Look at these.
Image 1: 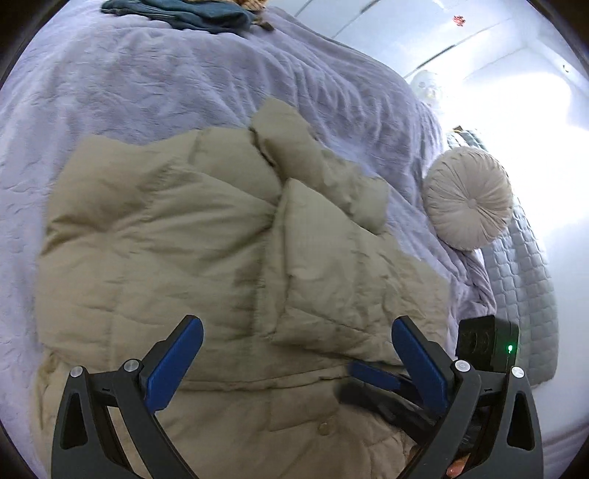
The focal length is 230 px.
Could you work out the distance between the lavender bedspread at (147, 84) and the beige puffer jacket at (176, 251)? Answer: 209 millimetres
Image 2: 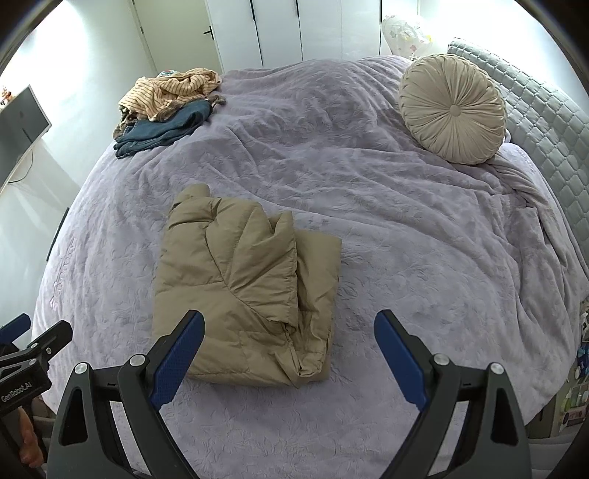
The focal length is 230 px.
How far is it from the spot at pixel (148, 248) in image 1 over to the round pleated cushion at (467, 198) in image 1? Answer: 825 millimetres
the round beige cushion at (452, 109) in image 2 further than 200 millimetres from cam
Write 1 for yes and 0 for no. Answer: 1
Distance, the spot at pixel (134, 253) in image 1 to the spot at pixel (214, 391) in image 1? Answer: 106 millimetres
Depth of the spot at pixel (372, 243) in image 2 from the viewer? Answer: 393 millimetres
